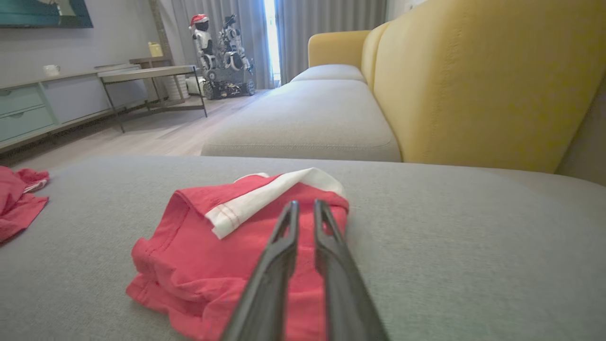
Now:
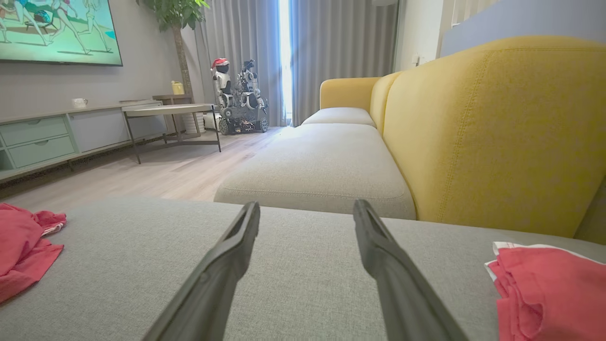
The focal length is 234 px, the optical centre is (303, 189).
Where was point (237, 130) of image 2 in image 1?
[223, 95]
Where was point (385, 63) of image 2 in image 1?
[377, 16]
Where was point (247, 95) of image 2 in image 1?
[230, 55]
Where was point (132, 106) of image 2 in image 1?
[109, 71]
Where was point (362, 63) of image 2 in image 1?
[353, 16]
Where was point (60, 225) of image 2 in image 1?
[44, 182]
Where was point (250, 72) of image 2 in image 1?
[232, 28]
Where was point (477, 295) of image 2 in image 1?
[448, 215]
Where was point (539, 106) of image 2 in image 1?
[524, 39]
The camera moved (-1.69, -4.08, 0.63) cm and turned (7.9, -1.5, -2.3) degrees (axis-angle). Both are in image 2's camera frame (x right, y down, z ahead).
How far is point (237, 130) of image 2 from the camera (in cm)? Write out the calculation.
Same point in image 1: (223, 95)
Lens distortion: small
With the camera's turn undone = (223, 95) rotated by (-7.9, 1.5, 2.3) degrees = (236, 129)
Shift in x = 236 − 237 = -1 px, too small to triangulate
Depth ≈ 330.9 cm
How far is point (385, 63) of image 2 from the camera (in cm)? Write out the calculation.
Same point in image 1: (377, 16)
Lens distortion: small
With the camera's turn undone = (377, 16) rotated by (-7.9, 1.5, 2.3) degrees = (383, 63)
Shift in x = 383 − 385 = -2 px, too small to triangulate
Depth ≈ 317.1 cm
